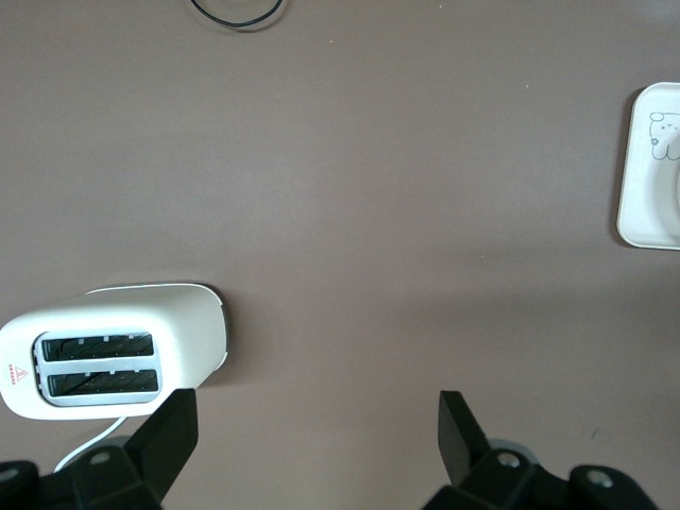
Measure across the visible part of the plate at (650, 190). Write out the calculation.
Physical size: about 21.7 cm
Edge pixels: (648, 87), (648, 247)
Apparent size = 247 - 87 = 160 px
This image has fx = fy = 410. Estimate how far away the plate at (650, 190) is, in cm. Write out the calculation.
Depth = focal length * physical size / apparent size = 410 * 21.7 / 160 = 55.6 cm
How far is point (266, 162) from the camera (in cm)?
58.8
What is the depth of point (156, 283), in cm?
61.0
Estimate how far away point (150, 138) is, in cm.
59.1
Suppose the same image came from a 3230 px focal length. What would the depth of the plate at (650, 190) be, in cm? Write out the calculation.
Depth = focal length * physical size / apparent size = 3230 * 21.7 / 160 = 438.1 cm
